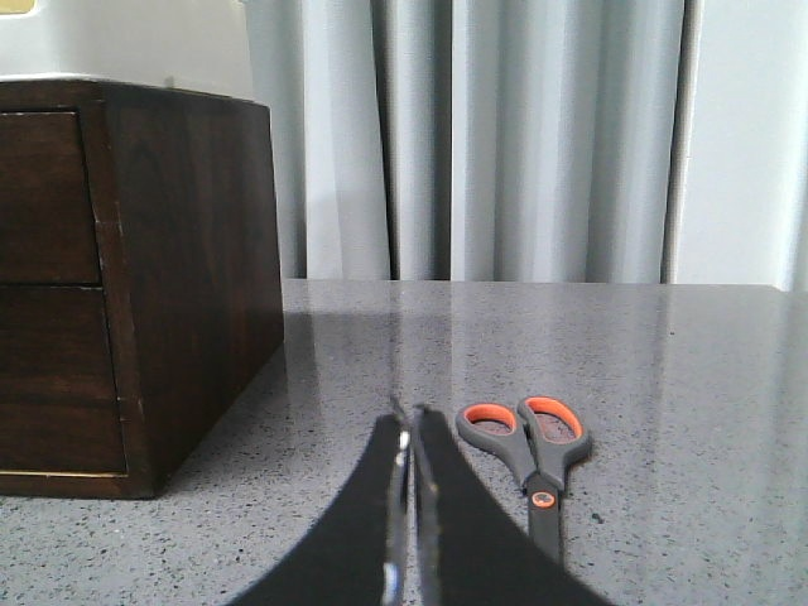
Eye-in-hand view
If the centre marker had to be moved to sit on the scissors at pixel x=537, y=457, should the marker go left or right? right
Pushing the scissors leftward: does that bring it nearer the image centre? yes
